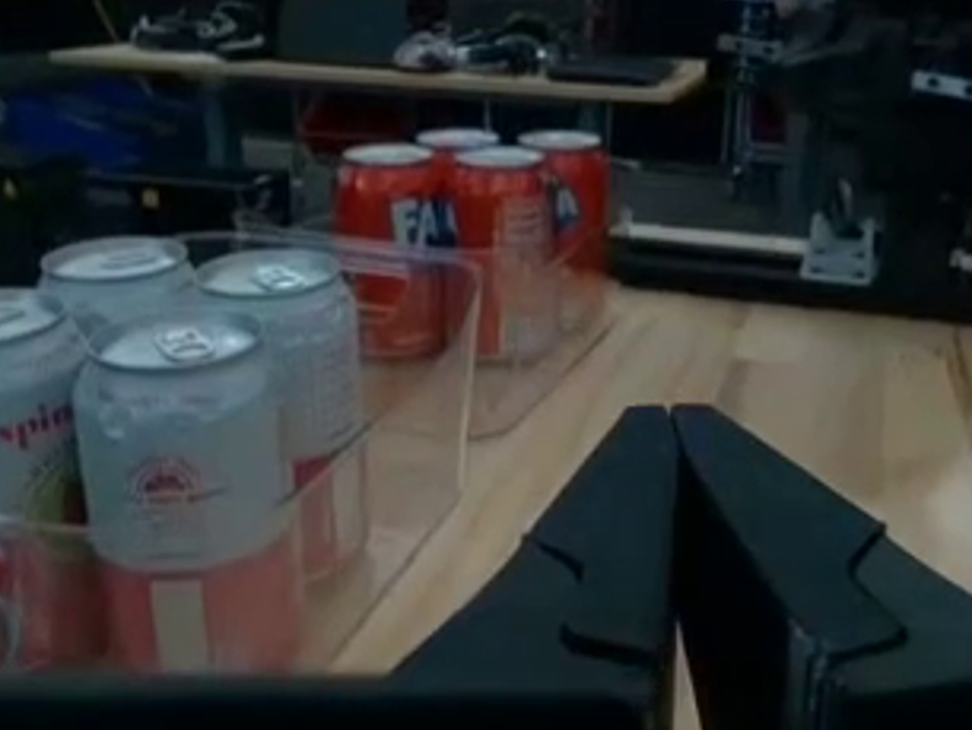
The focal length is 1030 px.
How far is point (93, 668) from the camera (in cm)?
34.9
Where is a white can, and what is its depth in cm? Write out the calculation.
Pixel: (182, 458)
Edges: (91, 510), (289, 481)
Apparent span = √((289 − 91)² + (510 − 481)²) = 200 px
Real span ≈ 5.9 cm
Distance from the camera = focal length × real span / apparent span = 1030 × 5.9 / 200 = 30.4 cm
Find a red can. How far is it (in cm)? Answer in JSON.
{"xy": [576, 160], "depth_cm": 64.5}
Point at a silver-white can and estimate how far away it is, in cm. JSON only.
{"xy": [119, 280], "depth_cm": 38.0}
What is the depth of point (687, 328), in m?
0.705
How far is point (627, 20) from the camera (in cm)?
375.6
